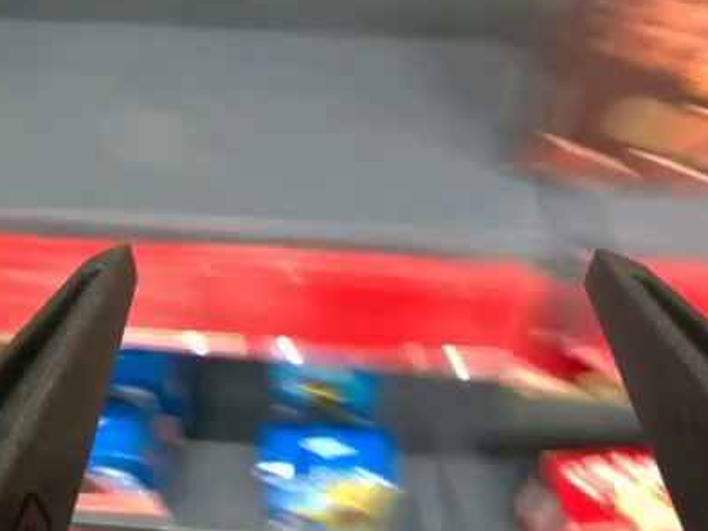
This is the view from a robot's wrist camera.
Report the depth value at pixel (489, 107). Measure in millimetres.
roughly 252 mm

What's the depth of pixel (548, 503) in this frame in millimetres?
roughly 468 mm

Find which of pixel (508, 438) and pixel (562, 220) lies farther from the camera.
pixel (508, 438)

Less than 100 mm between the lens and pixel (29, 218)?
nope

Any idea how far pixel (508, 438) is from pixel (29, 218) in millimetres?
roughly 455 mm

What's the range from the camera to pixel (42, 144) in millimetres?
roughly 228 mm

